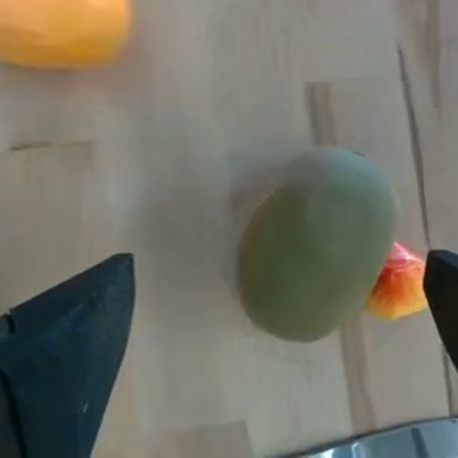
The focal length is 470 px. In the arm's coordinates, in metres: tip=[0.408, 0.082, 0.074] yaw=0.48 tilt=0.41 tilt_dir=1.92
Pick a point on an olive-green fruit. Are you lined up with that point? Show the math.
Olive-green fruit: at (316, 241)
Going straight down, the gripper lands at: (273, 262)
Error right in the image ≈ 0.014 m
Error up in the image ≈ 0.006 m
Image right, in the arm's axes = (cos(yaw), sin(yaw)) = (cos(0.48), sin(0.48)) = (0.887, 0.462)
Image up, in the arm's axes = (-sin(yaw), cos(yaw)) = (-0.462, 0.887)
Move = error right × image right + error up × image up = 0.014 × (0.887, 0.462) + 0.006 × (-0.462, 0.887) = (0.010, 0.012) m
Target = tip + move = (0.408, 0.082) + (0.010, 0.012) = (0.418, 0.094) m
Length of the move = √(0.010² + 0.012²) = 0.016 m
Lined up (within 0.02 m)? 0.016 < 0.02, so yes
